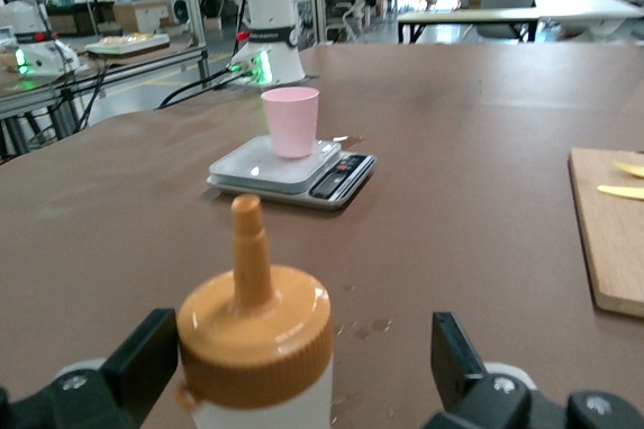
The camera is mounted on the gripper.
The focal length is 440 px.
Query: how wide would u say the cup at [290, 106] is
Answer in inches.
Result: My estimate is 2.5 in.
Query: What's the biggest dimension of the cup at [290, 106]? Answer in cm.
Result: 9.9 cm, roughly.
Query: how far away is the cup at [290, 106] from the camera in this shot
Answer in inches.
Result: Its depth is about 21.6 in.
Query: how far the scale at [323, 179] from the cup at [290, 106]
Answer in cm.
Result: ~10.2 cm
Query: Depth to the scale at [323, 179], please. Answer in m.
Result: Estimated at 0.562 m.
